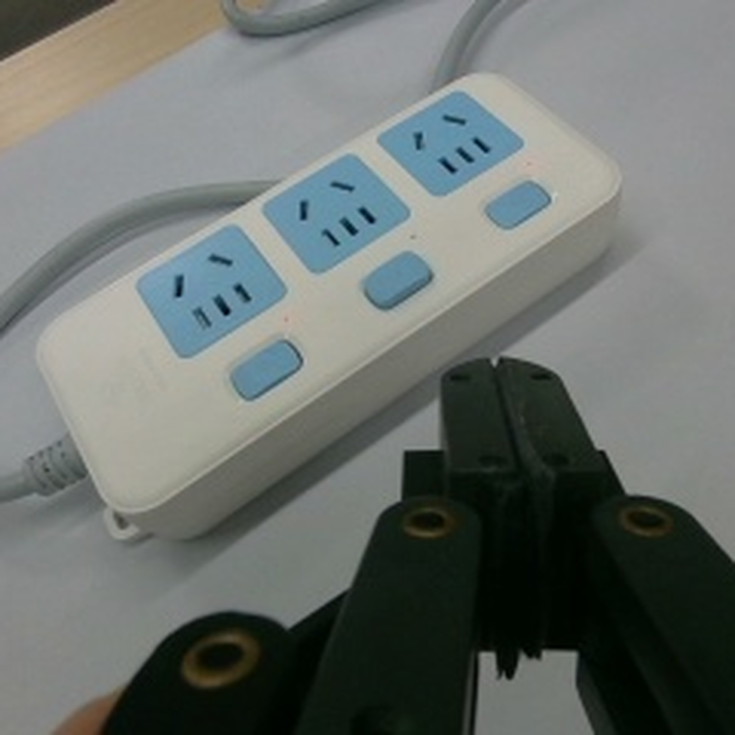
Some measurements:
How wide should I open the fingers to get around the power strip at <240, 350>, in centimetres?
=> Somewhere near 7.3 centimetres.
